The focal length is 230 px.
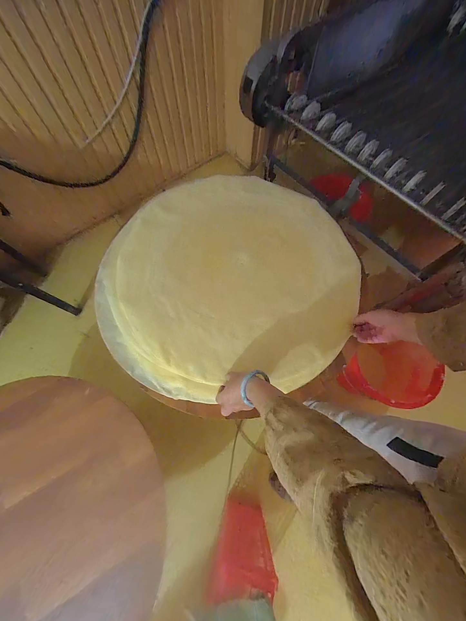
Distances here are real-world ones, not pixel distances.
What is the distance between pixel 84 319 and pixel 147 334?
0.931m

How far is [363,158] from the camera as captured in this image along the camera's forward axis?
85.5 cm

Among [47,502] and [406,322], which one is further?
[47,502]

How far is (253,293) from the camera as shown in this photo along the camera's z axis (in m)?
0.656

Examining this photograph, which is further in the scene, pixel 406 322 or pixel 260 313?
pixel 260 313

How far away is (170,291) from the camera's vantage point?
632mm

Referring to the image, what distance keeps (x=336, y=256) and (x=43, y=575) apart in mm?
1122

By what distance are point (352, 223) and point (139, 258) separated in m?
0.856

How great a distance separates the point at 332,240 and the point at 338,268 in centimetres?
11.6

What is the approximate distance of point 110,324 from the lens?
60.6 centimetres

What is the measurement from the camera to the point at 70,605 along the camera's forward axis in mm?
534

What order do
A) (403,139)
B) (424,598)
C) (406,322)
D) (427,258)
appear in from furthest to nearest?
1. (427,258)
2. (403,139)
3. (406,322)
4. (424,598)

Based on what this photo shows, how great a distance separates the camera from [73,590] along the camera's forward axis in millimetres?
543

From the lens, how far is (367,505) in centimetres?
19.4

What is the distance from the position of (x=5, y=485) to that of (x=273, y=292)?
34.63 inches

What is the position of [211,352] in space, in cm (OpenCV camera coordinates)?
(-5.2, 10.3, 57.0)

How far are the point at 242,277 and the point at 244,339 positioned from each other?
19.2cm

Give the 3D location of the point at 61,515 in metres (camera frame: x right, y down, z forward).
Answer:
(-0.443, 0.529, 0.601)

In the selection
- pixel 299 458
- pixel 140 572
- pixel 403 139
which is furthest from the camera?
pixel 403 139

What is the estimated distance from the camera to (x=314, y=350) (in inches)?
22.87

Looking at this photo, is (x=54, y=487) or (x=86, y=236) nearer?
(x=54, y=487)

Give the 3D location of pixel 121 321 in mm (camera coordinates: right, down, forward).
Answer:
(-287, 29, 600)

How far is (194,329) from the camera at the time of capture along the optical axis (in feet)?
1.946
